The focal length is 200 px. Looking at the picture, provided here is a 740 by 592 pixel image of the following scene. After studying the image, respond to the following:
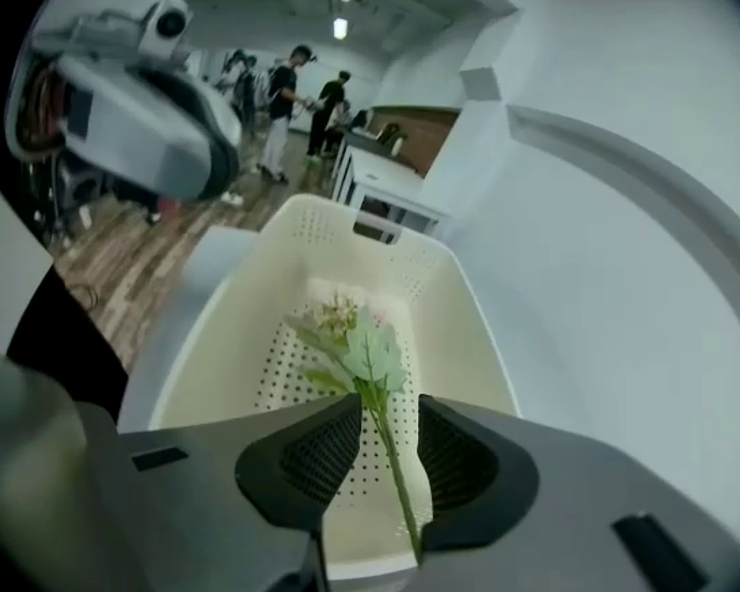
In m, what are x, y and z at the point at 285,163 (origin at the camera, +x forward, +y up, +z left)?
(2.772, 2.044, 1.343)

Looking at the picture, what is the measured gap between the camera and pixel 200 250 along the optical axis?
1.017 ft

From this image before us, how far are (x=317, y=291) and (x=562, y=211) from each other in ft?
3.462

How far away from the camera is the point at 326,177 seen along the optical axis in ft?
9.348

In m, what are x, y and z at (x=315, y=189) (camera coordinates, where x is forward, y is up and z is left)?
(2.438, 1.363, 0.715)

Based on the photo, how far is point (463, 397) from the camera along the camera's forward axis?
0.216 m

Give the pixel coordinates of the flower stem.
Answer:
[390, 458]

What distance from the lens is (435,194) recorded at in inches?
50.57

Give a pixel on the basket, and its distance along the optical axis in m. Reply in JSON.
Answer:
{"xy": [475, 341], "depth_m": 0.226}

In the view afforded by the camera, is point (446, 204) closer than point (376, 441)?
No

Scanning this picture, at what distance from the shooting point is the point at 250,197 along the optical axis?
6.014ft

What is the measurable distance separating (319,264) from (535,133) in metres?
1.347

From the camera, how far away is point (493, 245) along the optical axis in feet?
3.341

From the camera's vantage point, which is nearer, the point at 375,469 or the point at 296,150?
the point at 375,469

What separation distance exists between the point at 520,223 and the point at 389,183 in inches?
28.79

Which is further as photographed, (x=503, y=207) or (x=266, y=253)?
(x=503, y=207)

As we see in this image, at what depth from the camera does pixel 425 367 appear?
0.298m

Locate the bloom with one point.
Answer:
(348, 327)

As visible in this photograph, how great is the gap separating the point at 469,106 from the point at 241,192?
219.0 cm

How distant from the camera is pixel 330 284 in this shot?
1.173 feet
